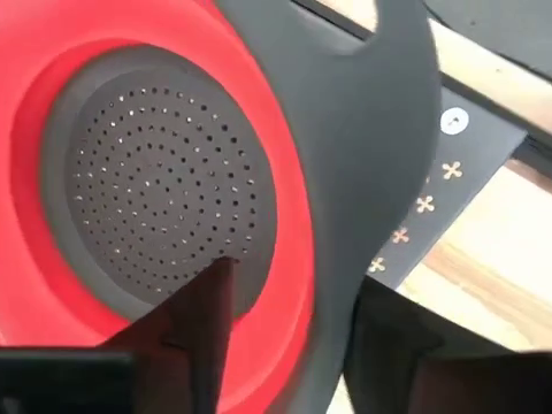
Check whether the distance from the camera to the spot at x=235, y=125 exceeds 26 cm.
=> no
